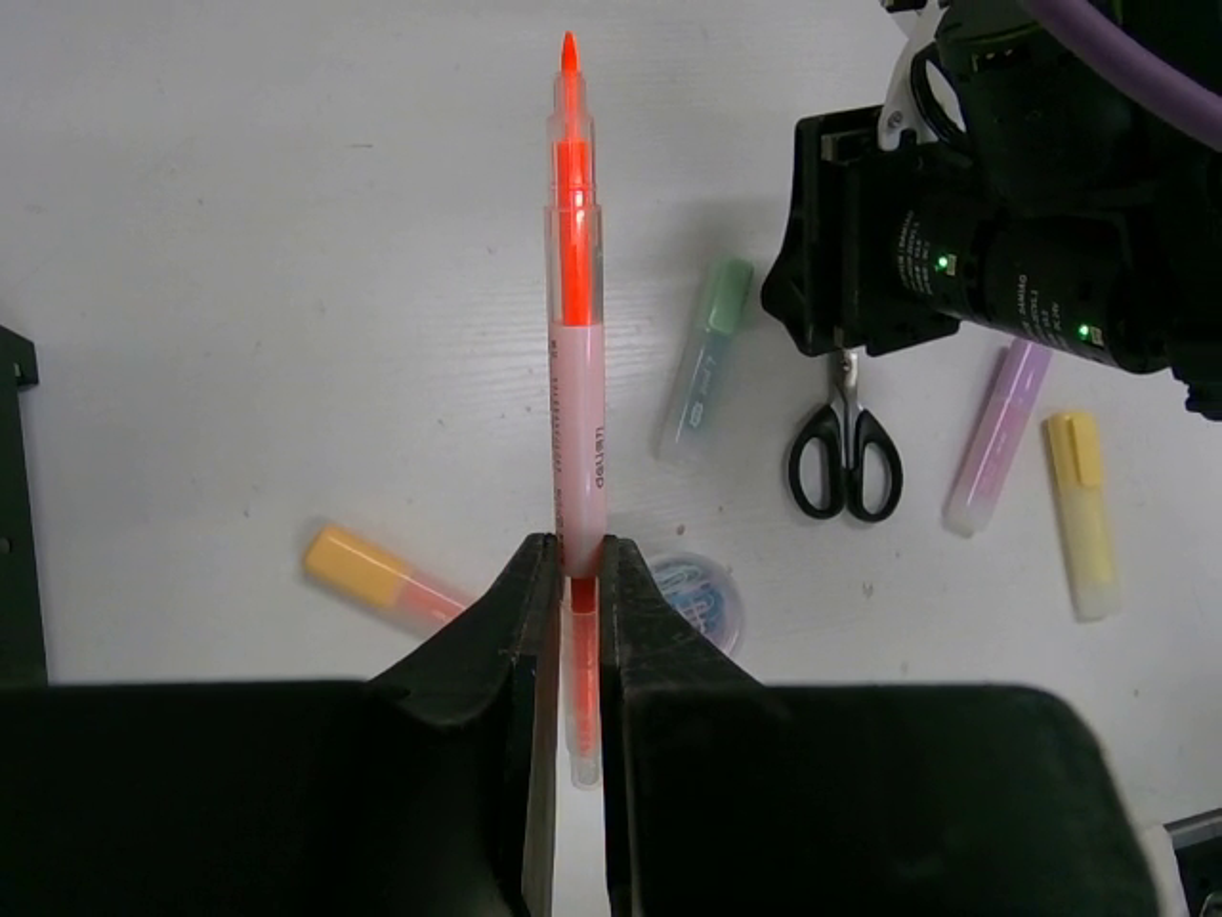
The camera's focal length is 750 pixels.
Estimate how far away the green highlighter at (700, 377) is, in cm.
40.0
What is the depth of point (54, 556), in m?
0.324
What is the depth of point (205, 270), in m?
0.353
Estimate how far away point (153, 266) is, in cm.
34.8
